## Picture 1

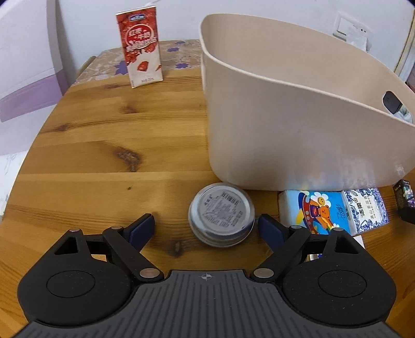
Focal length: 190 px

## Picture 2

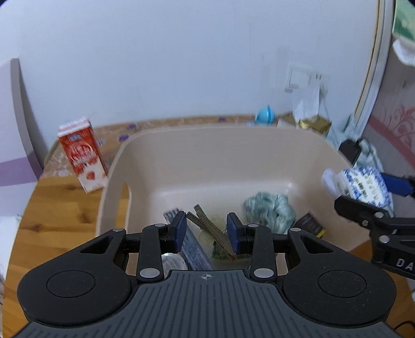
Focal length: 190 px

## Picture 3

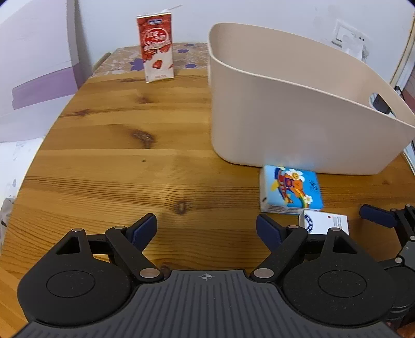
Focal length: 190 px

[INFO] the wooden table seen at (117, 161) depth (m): 0.21
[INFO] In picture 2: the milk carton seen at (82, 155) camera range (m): 0.26
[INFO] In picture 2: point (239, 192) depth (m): 0.32
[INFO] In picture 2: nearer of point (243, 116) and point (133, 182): point (133, 182)
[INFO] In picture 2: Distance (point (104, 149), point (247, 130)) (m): 0.33
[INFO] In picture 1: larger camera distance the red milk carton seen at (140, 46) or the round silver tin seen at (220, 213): red milk carton
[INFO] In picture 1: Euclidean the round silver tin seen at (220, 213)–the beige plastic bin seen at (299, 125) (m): 0.08
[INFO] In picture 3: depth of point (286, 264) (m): 0.06
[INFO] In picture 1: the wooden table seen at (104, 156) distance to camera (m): 0.20
